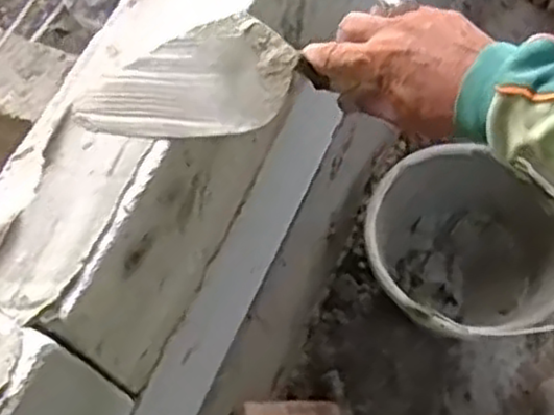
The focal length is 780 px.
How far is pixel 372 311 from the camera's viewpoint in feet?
4.094

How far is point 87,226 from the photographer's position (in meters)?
0.534

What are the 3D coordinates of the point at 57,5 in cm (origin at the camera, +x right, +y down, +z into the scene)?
(-42.7, -39.4, 156.1)

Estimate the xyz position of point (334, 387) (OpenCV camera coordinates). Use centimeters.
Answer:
(9.0, 28.3, 122.3)

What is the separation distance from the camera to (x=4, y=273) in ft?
1.707

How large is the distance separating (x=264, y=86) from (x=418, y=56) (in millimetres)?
110

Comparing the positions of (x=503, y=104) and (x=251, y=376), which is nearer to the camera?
(x=503, y=104)

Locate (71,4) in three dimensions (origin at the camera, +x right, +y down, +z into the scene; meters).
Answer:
(-0.400, -0.396, 1.559)

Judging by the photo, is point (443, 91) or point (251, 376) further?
point (251, 376)

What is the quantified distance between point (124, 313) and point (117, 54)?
0.193 meters

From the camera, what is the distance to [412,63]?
51.1cm

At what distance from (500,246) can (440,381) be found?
23.1 cm

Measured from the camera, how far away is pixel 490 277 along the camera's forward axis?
4.007ft

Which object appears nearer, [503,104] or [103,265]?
[503,104]

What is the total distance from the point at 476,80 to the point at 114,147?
250 millimetres

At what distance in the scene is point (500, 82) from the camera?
47.5cm

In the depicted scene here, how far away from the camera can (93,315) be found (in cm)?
54.2

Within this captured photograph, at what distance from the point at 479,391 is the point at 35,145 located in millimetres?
880

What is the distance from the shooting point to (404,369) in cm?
122.8

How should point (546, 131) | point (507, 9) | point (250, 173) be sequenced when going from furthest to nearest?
point (507, 9), point (250, 173), point (546, 131)

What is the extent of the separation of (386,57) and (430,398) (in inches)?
32.26

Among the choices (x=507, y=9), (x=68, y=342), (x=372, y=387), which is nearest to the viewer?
(x=68, y=342)

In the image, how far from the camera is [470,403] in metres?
1.202
